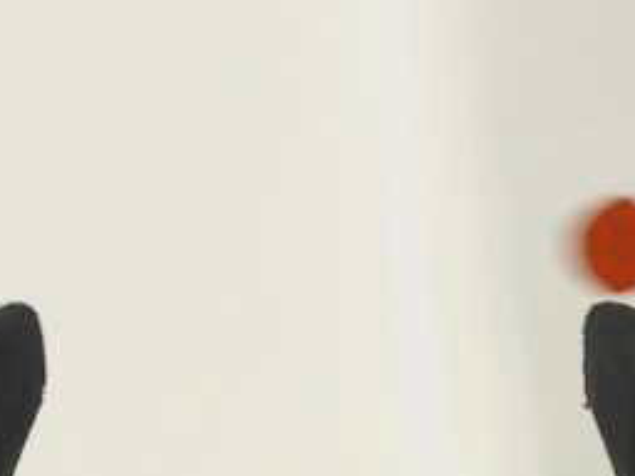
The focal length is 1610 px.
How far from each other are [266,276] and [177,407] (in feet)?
0.10

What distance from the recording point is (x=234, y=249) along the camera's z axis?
30.3cm

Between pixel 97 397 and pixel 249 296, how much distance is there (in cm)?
3.4

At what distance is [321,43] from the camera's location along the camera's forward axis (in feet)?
0.99

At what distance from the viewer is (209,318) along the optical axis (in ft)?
0.99

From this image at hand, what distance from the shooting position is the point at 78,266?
30.0 centimetres

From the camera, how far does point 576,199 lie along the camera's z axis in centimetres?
30.6

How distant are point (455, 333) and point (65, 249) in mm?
75

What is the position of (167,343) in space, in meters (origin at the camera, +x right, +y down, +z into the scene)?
(-0.028, 0.020, 0.302)

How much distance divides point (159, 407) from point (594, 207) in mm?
91

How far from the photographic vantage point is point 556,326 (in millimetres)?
306

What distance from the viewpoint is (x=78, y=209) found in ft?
0.98

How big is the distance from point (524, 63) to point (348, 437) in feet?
0.26

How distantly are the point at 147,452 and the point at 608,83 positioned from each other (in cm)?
11.2

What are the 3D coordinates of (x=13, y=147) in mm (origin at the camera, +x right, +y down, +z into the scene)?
(-56, -17, 298)

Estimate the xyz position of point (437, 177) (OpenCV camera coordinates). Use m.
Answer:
(0.023, -0.011, 0.305)

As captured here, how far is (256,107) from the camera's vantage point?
0.990ft

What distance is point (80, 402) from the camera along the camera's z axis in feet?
0.99
